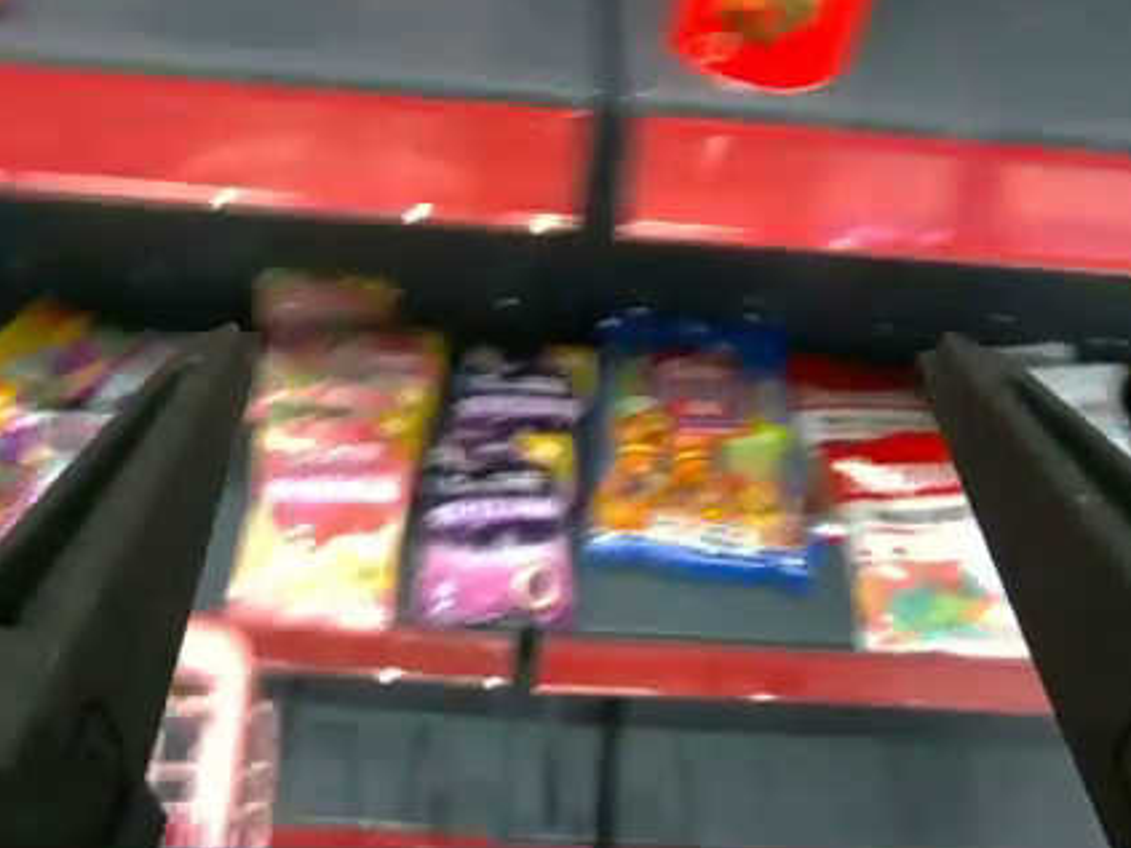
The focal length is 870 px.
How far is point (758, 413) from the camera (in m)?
0.692
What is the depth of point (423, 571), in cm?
61.2
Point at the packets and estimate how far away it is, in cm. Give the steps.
Pixel: (504, 477)
Opposite edges: (421, 477), (575, 494)
Span in pixels = sqrt((575 - 421)**2 + (494 - 477)**2) = 155 px
Actual span ~ 11.8 cm
Depth = focal length * actual span / span in pixels = 870 * 11.8 / 155 = 66.2 cm
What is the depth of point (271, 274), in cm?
74.3
